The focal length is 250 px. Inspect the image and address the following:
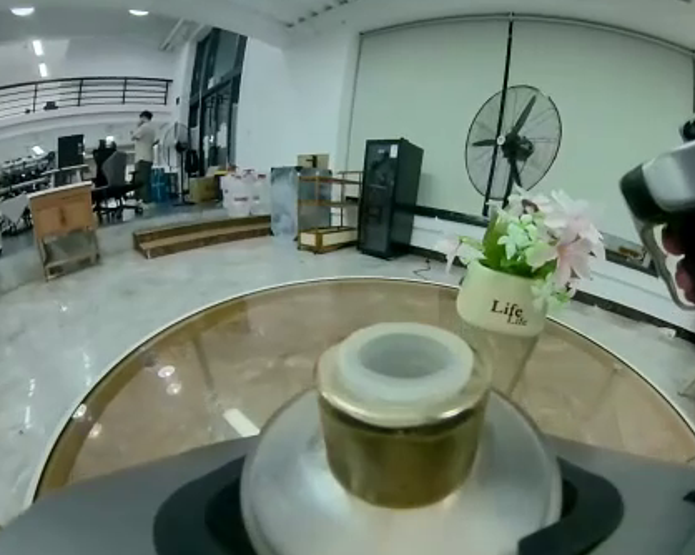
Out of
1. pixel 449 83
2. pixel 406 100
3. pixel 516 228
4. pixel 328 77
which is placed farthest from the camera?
pixel 328 77

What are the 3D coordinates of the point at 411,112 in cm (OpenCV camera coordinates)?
(63.0, -182.2, 245.6)

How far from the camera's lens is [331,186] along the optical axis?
287.7 centimetres

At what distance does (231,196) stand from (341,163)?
4.907 ft

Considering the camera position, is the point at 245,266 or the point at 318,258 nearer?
the point at 245,266

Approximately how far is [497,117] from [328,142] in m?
2.085

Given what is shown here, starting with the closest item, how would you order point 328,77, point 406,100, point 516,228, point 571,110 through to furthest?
point 516,228 → point 571,110 → point 406,100 → point 328,77

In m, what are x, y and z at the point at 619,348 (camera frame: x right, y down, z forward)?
(1.629, 0.395, 0.950)

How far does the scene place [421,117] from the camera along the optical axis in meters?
2.407

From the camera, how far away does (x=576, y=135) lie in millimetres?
1531

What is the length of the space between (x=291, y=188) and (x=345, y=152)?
2.847 ft

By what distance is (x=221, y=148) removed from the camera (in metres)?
5.226

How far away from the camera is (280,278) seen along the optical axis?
5.844 ft

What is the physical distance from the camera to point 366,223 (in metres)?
2.406

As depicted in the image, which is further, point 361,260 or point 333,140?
point 333,140

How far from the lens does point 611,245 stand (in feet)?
4.995

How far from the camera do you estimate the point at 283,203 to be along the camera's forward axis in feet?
9.558

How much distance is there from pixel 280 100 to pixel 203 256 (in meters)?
2.648

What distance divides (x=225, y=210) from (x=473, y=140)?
3.099 meters

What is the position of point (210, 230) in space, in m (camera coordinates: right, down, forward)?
(-1.598, -0.564, 2.839)

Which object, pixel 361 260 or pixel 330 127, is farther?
pixel 330 127

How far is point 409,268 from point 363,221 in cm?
65.9

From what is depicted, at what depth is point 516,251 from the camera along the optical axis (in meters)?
0.219
